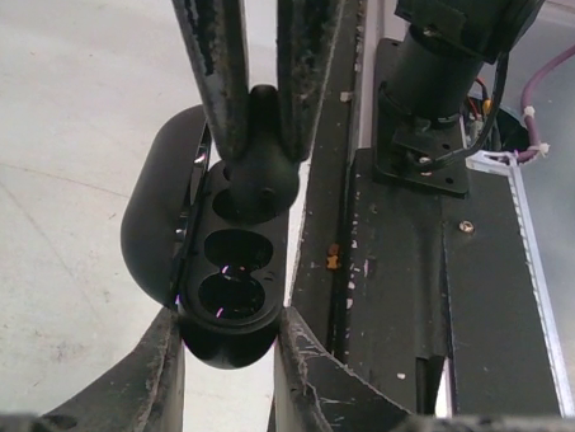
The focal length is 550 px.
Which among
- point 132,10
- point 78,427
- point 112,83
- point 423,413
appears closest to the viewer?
point 78,427

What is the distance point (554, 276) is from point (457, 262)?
0.069 m

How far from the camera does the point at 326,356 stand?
0.356ft

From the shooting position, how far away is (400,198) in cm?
38.9

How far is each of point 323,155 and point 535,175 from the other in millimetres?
167

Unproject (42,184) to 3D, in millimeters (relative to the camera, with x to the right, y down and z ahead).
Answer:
(-153, -19, 331)

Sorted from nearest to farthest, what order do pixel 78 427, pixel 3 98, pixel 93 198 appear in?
pixel 78 427 < pixel 93 198 < pixel 3 98

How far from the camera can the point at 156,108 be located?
1.334 feet

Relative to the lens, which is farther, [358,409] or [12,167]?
[12,167]

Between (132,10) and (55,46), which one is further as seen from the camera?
(132,10)

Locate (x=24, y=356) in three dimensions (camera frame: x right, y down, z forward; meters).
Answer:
(-0.129, 0.068, 0.253)

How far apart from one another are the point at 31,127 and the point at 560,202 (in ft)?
1.272

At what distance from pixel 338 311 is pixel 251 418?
0.090 m

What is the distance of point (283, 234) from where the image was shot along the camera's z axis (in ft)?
0.445

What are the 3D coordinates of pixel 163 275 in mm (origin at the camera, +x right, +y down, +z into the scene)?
(-26, 13, 113)

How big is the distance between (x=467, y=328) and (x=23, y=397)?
24.1 centimetres

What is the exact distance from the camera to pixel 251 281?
4.95 inches

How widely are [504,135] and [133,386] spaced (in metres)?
0.449

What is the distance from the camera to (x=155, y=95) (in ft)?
1.364

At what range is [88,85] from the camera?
0.408 metres

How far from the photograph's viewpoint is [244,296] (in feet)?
0.409

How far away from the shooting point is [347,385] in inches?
3.67

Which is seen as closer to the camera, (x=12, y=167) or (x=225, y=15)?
(x=225, y=15)
